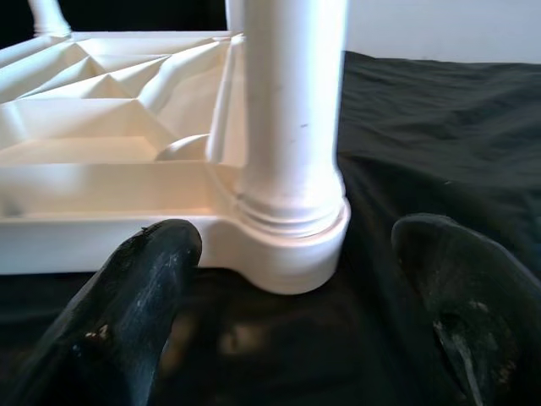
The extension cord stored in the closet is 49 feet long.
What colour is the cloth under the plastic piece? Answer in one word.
Black
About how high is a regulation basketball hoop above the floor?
10 feet, about 3.05 metres
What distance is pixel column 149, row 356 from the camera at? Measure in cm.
6.8 centimeters
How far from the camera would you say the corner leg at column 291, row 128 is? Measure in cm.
11.8 centimeters
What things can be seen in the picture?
White ribbed plastic piece with legs, black cloth, dark gripper fingers
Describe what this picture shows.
Two dark gripper fingers are held near a white plastic piece with upright round legs, which rests on a black cloth.
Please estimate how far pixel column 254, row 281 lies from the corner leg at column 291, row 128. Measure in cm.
7.7 centimeters
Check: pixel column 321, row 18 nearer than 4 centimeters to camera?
no
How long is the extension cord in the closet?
The extension cord is 49 feet long.
